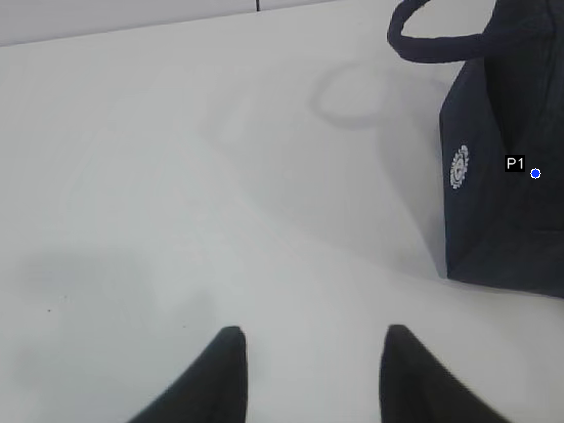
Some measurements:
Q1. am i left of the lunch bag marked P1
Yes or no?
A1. Yes

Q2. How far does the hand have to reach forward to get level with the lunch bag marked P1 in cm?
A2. 16.1 cm

